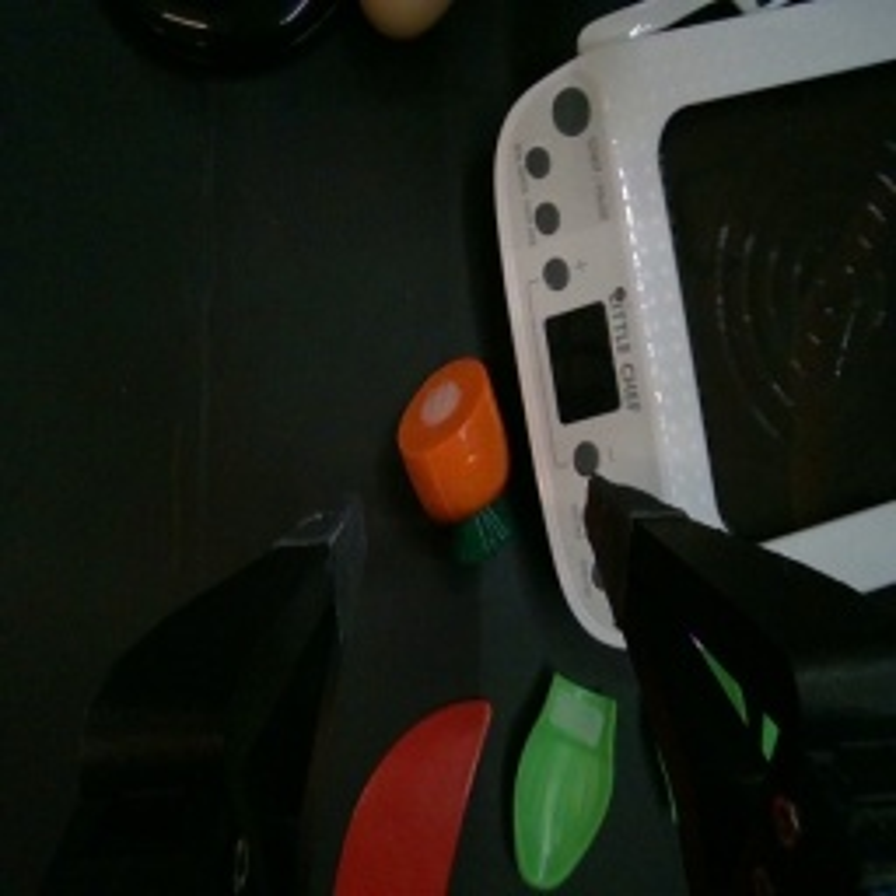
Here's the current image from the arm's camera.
Prompt: Determine whether the carrot is wider than 8 cm. (Y/N)
Response: N.

Prompt: I want to know how far the white scale is from the camera. Give it in cm. A rough figure will do.
Response: Approx. 19 cm.

